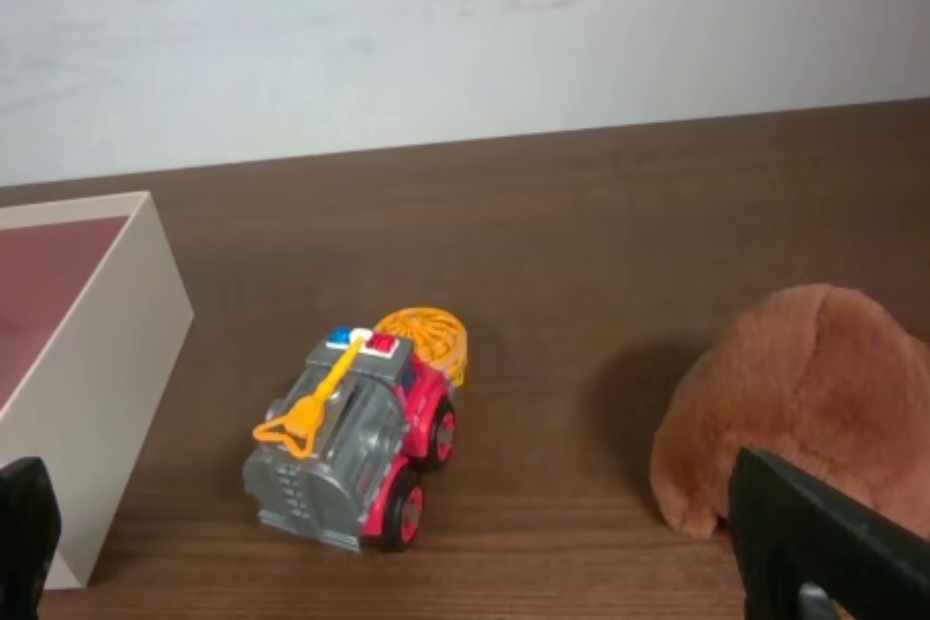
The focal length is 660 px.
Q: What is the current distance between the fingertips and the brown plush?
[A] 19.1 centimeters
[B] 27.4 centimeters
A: A
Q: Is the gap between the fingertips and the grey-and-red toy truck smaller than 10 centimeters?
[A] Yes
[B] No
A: B
